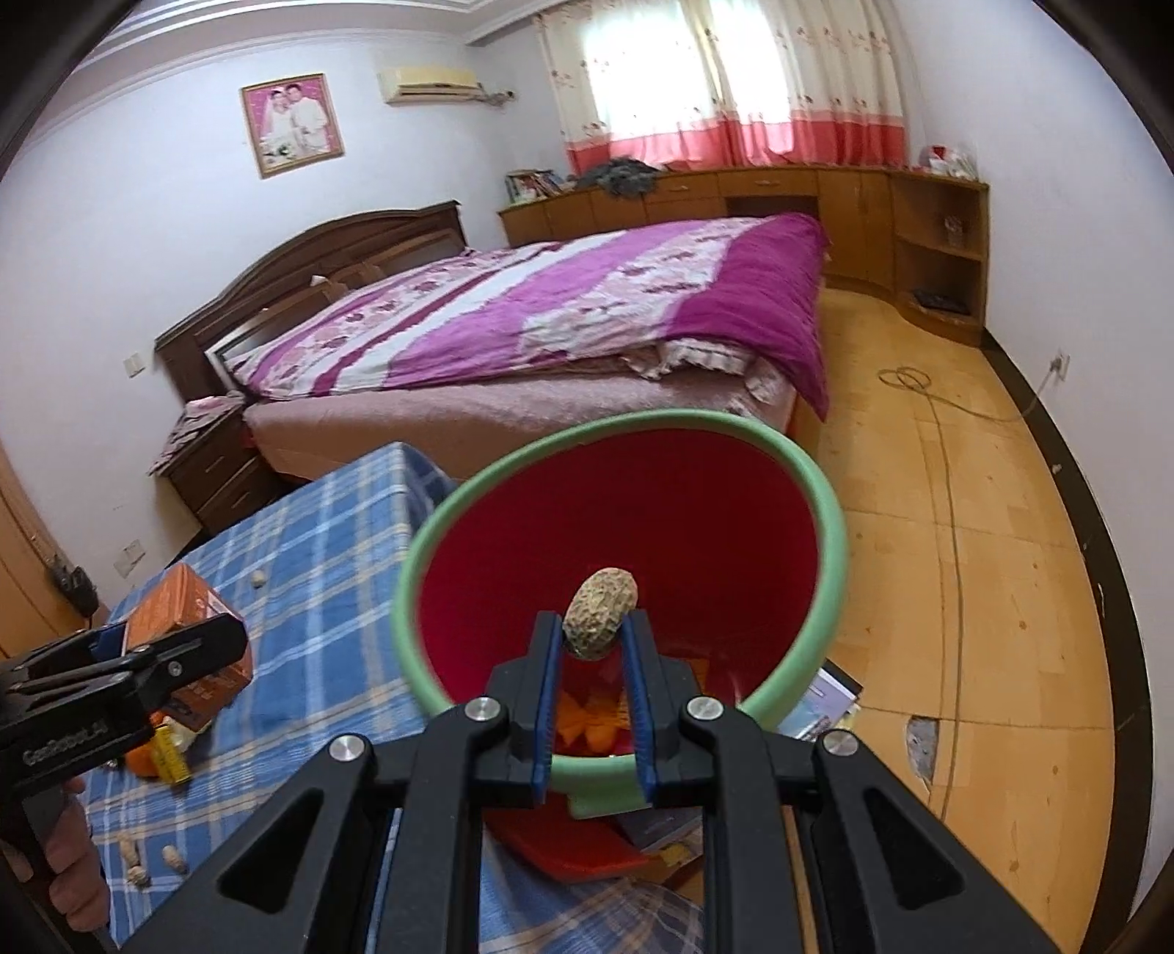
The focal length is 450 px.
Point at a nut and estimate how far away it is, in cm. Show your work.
Position in the image: (609, 594)
Endpoints: (572, 654), (623, 570)
Apparent size = sqrt((623 - 572)^2 + (654 - 570)^2) = 98 px
True size ≈ 2.9 cm
Depth = focal length * true size / apparent size = 450 * 2.9 / 98 = 13.3 cm
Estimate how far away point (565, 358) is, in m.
0.702
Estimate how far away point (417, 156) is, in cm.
212.7
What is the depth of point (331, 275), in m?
1.859
